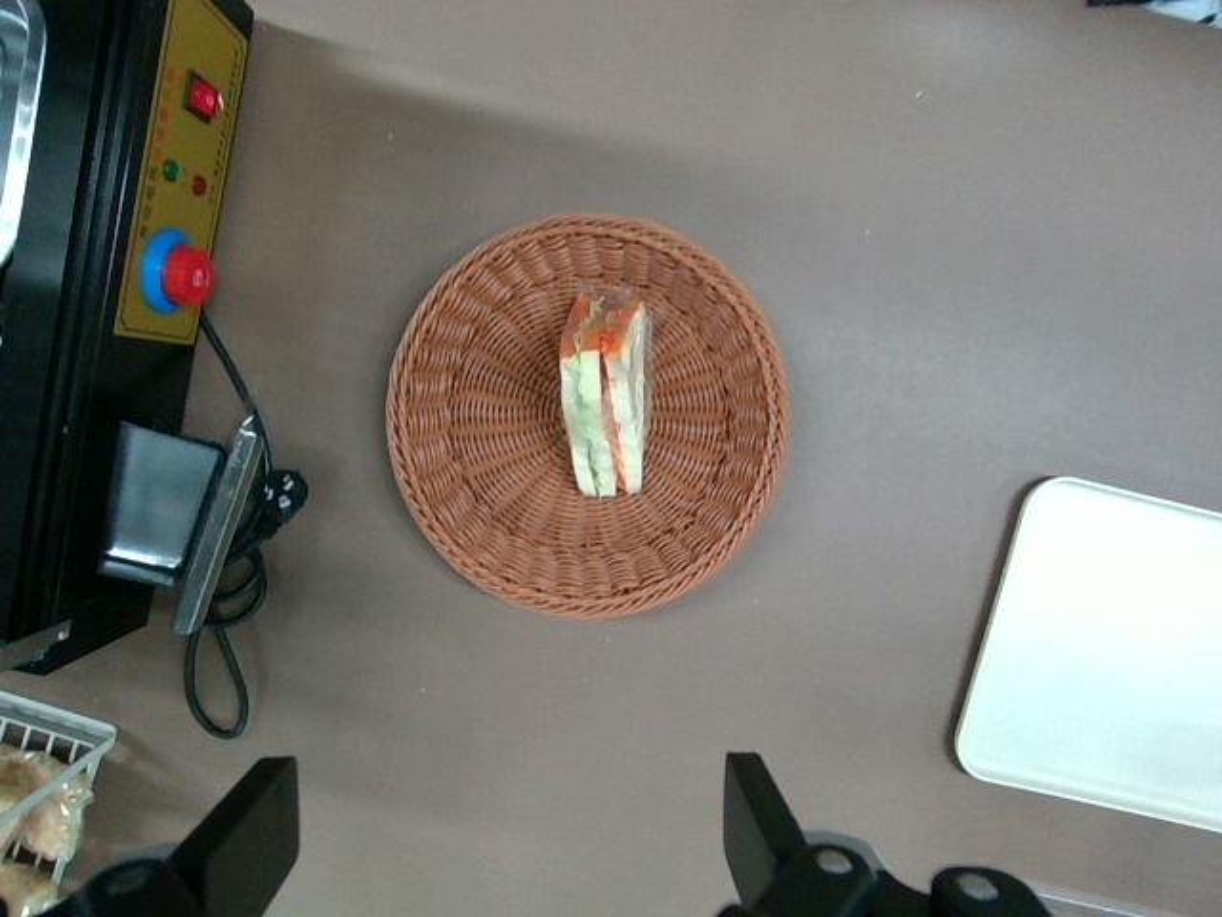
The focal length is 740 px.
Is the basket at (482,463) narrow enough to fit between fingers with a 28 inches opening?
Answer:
yep
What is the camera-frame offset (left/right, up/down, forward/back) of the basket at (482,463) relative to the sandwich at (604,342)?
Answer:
3.8 inches left, 2.9 inches down, 4.5 inches forward
